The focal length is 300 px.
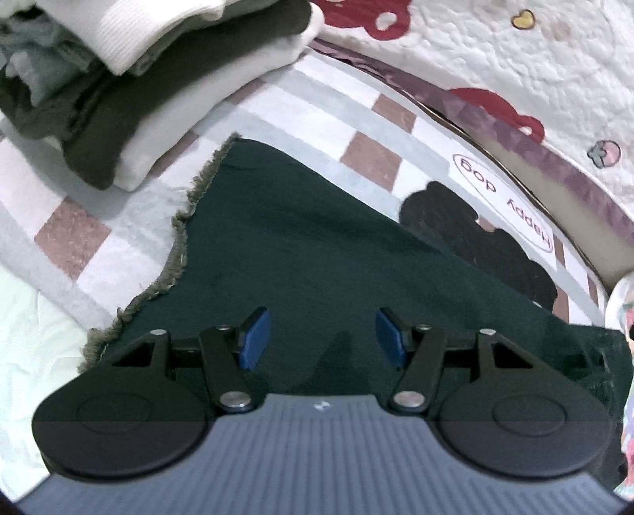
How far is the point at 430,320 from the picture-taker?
0.783 ft

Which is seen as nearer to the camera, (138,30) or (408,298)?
(138,30)

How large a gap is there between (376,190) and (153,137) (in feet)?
0.767

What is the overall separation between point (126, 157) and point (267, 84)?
0.230 meters

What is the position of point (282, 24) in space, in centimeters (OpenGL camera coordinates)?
(-4.4, 25.3, -27.1)

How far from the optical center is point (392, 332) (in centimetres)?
11.2

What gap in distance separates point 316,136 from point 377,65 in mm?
243

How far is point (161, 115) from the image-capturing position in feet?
0.650

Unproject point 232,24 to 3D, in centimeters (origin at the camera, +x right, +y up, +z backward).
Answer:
(-8.3, 20.7, -21.3)

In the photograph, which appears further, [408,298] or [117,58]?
[408,298]

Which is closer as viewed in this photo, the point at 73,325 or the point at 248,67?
the point at 73,325

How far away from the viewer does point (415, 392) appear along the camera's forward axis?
6.3cm

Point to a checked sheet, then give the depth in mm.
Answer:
(75, 238), 188 mm

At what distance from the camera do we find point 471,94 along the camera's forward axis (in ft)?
1.346

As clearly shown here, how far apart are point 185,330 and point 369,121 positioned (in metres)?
0.345

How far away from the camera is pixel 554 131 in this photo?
1.232 ft

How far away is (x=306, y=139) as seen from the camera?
0.324 metres

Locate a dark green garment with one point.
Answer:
[301,246]

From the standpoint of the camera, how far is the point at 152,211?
0.226 meters
